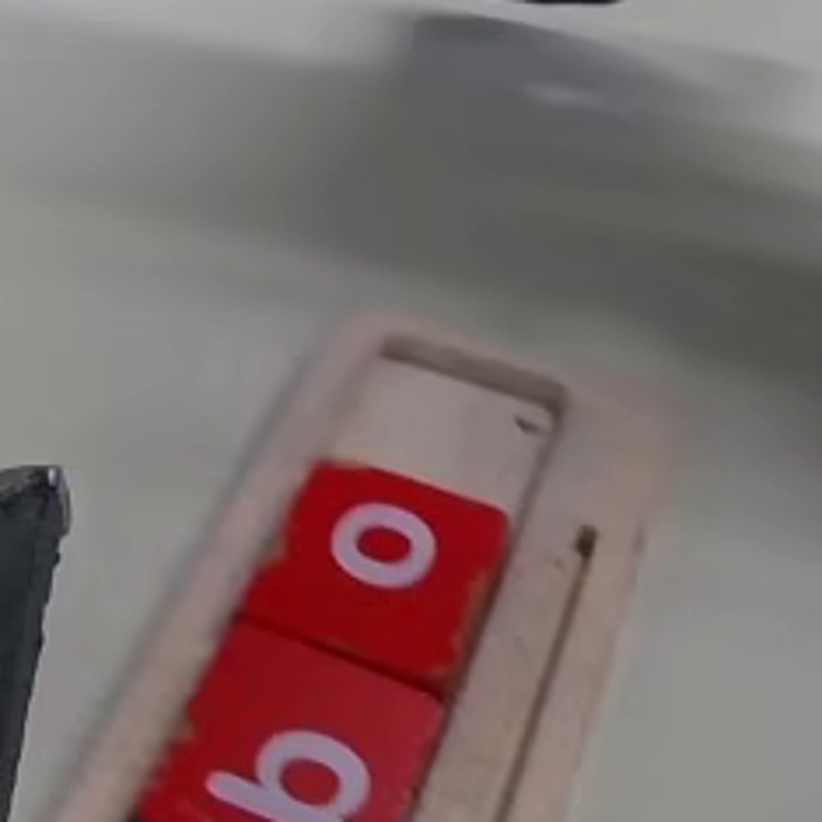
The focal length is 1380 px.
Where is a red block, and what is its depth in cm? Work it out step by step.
Position in the image: (292, 771)
Opposite edges: (183, 719), (407, 808)
Size in the image = √((407 − 183)² + (808 − 719)²) = 241 px
Real size ≈ 3.0 cm
Depth = focal length × real size / size in the image = 1380 × 3.0 / 241 = 17.2 cm
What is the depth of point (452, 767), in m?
0.172
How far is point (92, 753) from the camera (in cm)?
16.9
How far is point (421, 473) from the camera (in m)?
0.202
